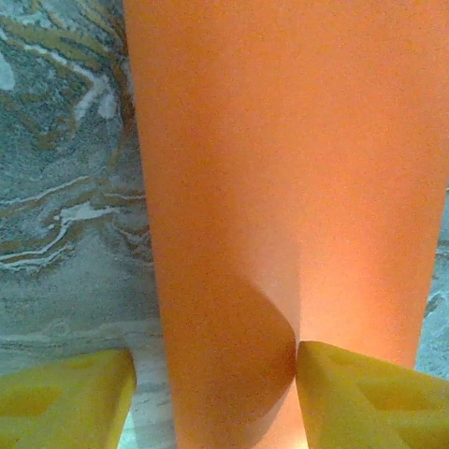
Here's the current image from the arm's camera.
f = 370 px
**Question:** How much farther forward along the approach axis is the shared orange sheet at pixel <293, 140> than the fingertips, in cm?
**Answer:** About 1.2cm along the axis.

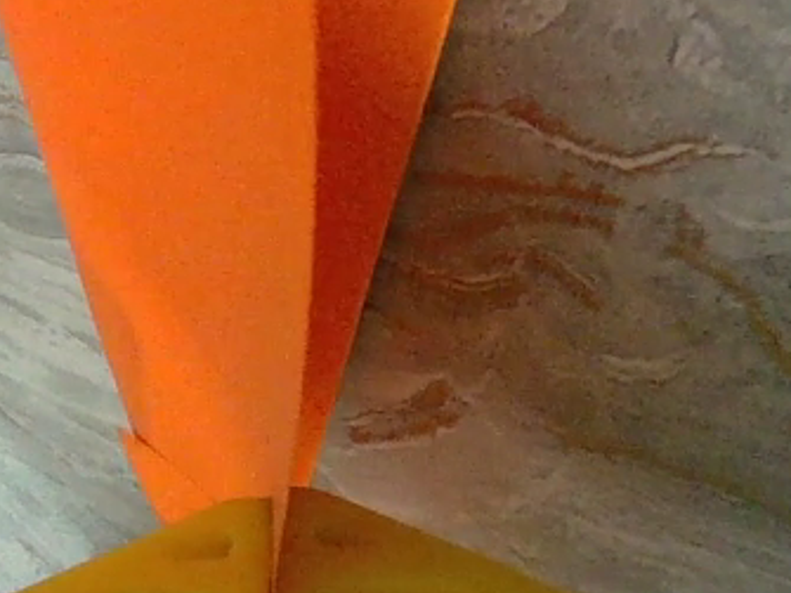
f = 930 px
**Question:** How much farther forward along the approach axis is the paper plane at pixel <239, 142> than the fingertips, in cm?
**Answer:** About 2.1cm along the axis.

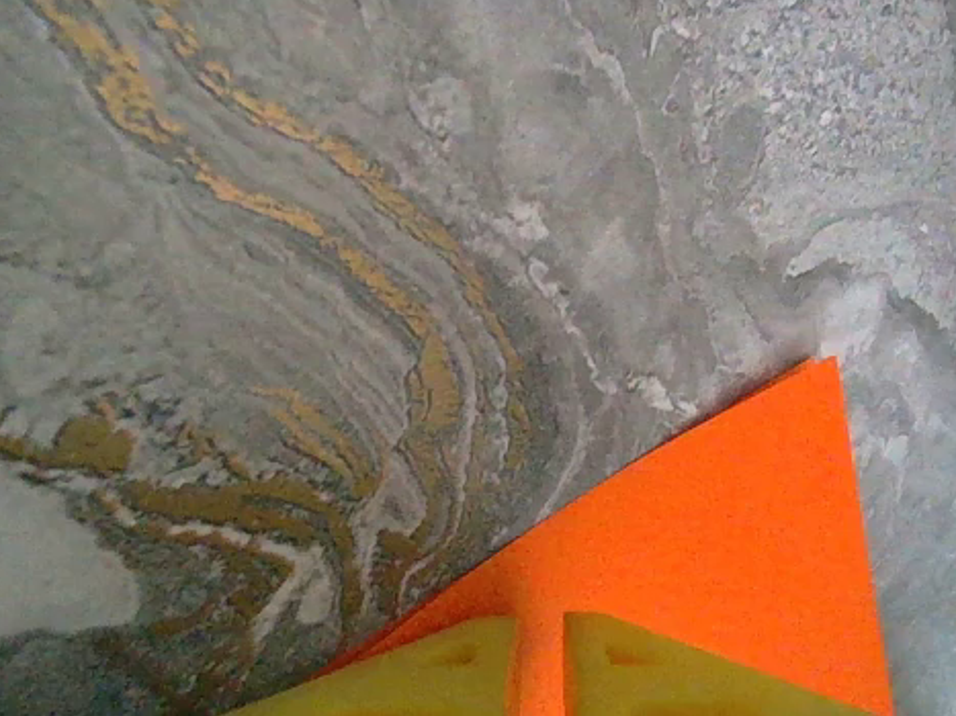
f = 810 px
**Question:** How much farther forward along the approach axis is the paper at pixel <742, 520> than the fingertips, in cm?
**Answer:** About 3.5cm along the axis.

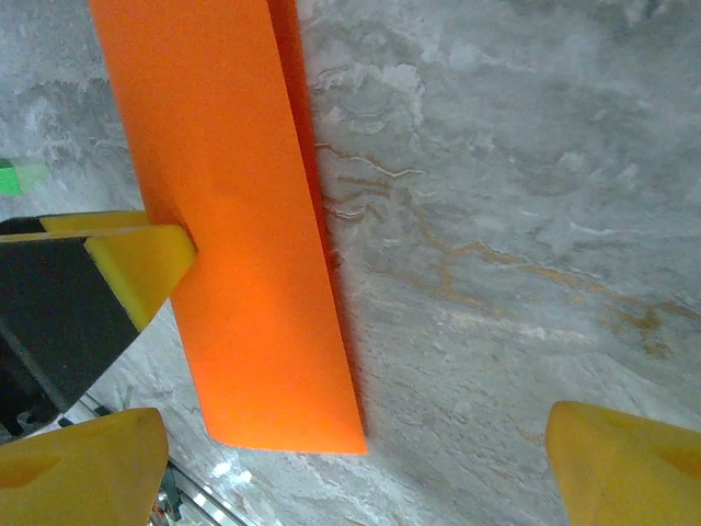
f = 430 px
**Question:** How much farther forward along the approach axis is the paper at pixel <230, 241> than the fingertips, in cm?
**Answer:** About 8.6cm along the axis.

